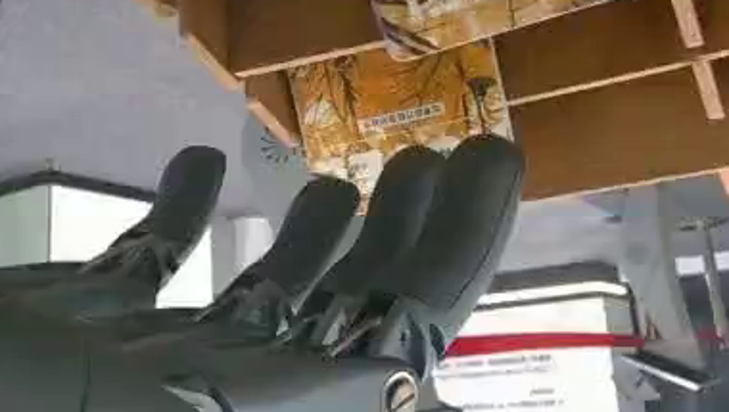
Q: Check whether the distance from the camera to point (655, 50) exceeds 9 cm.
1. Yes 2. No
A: 1.
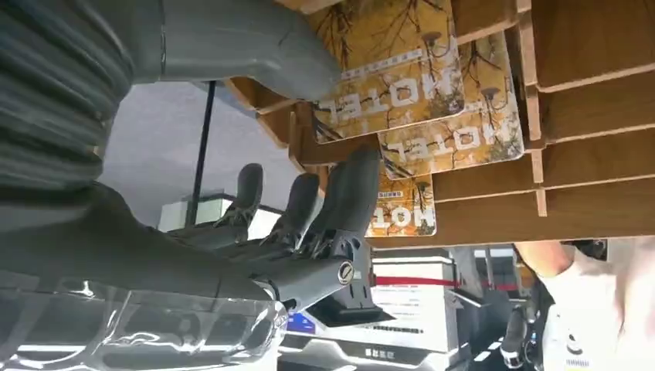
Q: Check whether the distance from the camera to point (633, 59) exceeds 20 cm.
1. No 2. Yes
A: 1.
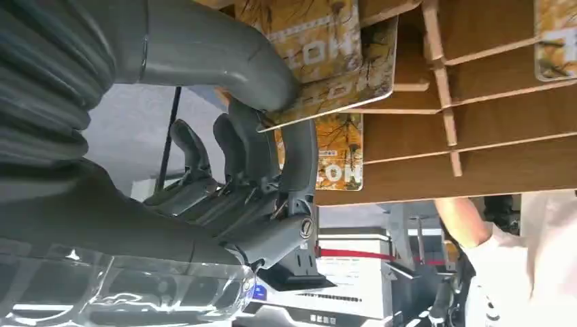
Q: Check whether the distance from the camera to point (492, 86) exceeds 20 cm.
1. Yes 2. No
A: 2.
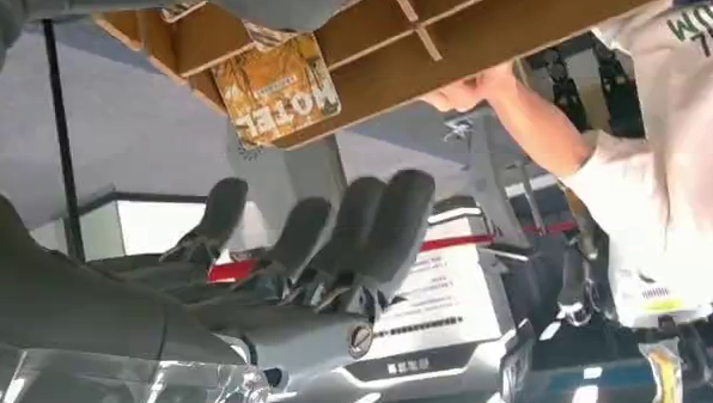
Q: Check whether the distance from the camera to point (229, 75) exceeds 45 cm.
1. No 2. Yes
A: 1.
